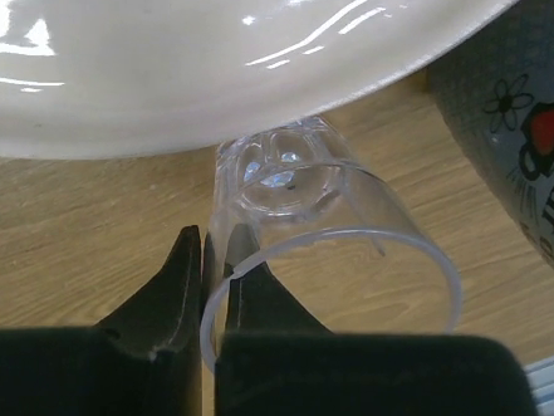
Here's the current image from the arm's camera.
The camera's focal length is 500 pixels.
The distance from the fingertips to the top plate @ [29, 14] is 8.6 cm.
